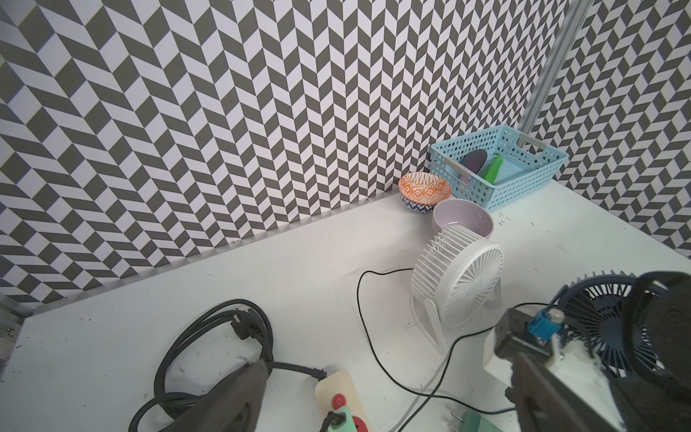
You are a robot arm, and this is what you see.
Prompt: Estimate the distance that separates the white desk fan located at <459, 285> and the dark blue fan located at <605, 317>. Report lengths in cm.
Response: 19.0

Prompt: Let me check the distance from the spot at <567, 129> to the spot at <102, 378>. Report lengths in cm.
Response: 104.8

Prompt: I'm trying to tell which is farther from the camera, the white desk fan located at <459, 285> or the spot at <364, 325>.
Response: spot at <364, 325>

Prompt: Ranking the spot at <210, 222> and the spot at <238, 66> by distance from the camera, which comes out farther?
Response: spot at <210, 222>

Prompt: distance from camera to the dark blue fan located at <605, 317>? Report lengths in cm.
Response: 30.4

Prompt: Tell me: the spot at <212, 274> or the spot at <567, 129>, which is nearer the camera?
Response: spot at <212, 274>

Prompt: The spot at <102, 378> is how far from the camera? Report lengths in cm.
Response: 32.4

Prompt: Distance of the spot at <364, 325> relative to the spot at <492, 225>? Report lengths in cm.
Response: 28.8

